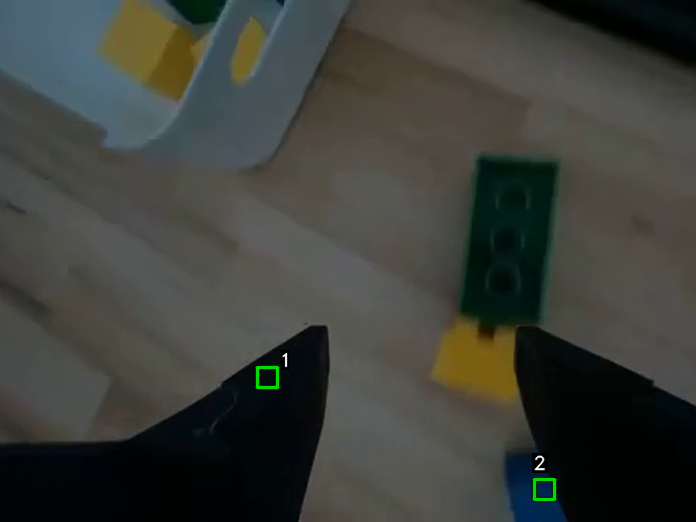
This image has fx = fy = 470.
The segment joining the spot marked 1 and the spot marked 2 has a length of 138 mm.
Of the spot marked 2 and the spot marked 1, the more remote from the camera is the spot marked 2.
